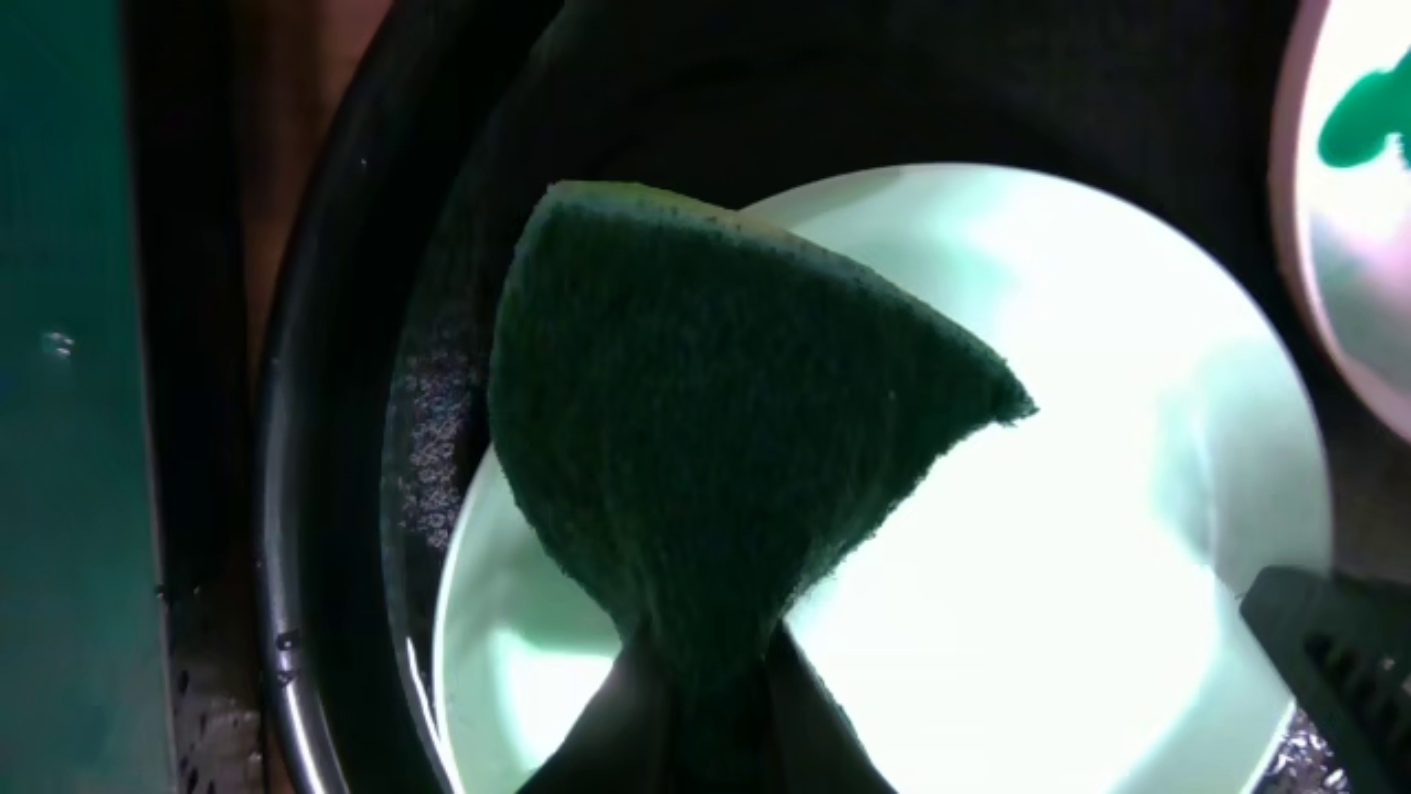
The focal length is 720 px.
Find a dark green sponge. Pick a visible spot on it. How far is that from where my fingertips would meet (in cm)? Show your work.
Where the fingertips would meet: pixel (704, 651), depth ≈ 9.5 cm
Dark green sponge: pixel (706, 462), depth ≈ 8.0 cm
Forward = object depth − fingertip depth = 8.0 − 9.5 = -1.5 cm
Right of the fingertips ≈ 0.0 cm
Down from the fingertips ≈ -2.6 cm
Total distance = √(forward² + right² + down²) = √((-1.5)² + 0.0² + (-2.6)²) = 3.0 cm
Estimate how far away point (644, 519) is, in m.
0.081
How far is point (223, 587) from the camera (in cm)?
11.7
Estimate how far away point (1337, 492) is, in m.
0.177
